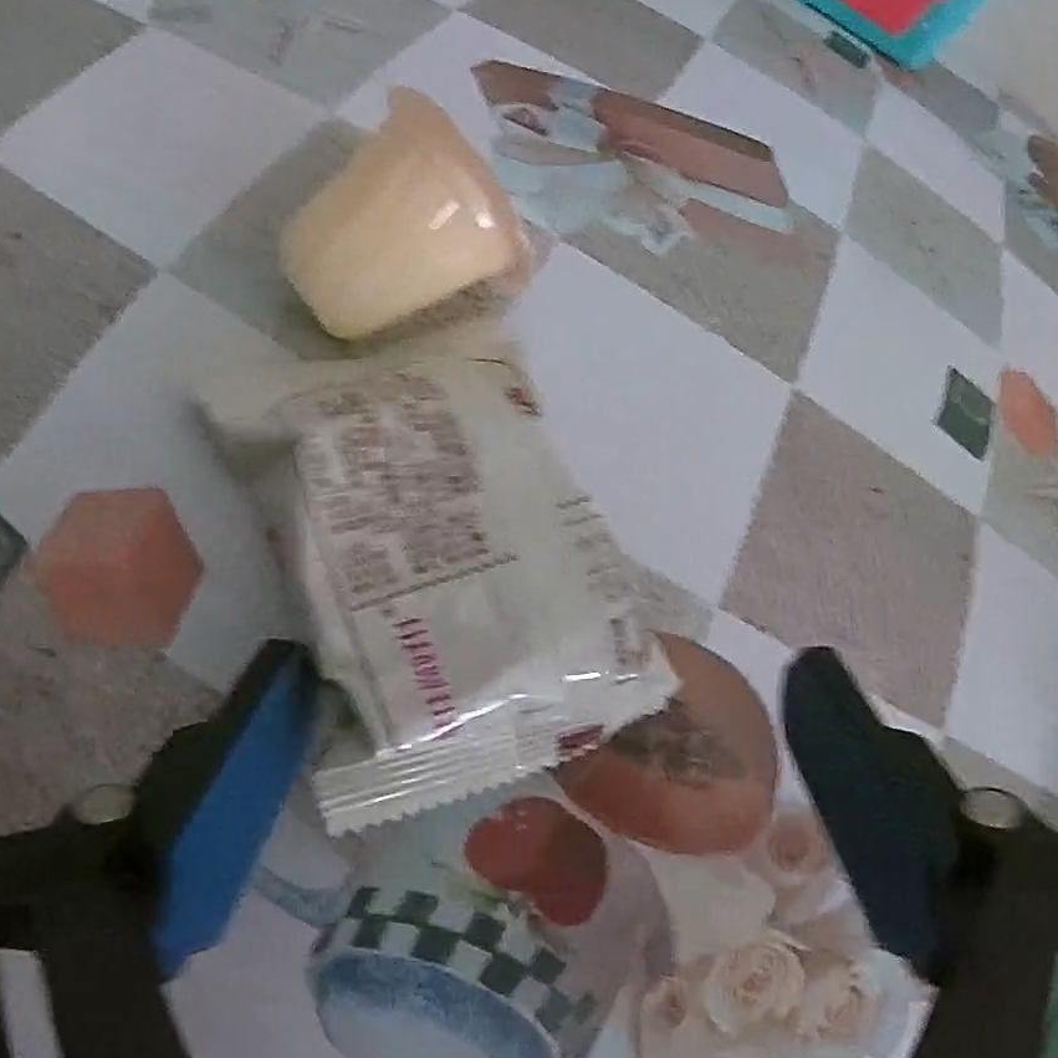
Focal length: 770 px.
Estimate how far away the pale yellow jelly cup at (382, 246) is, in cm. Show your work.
True span ≈ 4.1 cm
Edges: (307, 308), (487, 161)
Apparent span = sqrt((487 - 307)^2 + (308 - 161)^2) = 232 px
Depth = focal length * true span / apparent span = 770 * 4.1 / 232 = 13.6 cm
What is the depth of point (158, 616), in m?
0.11
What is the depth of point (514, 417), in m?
0.13
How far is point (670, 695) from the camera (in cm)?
13.6
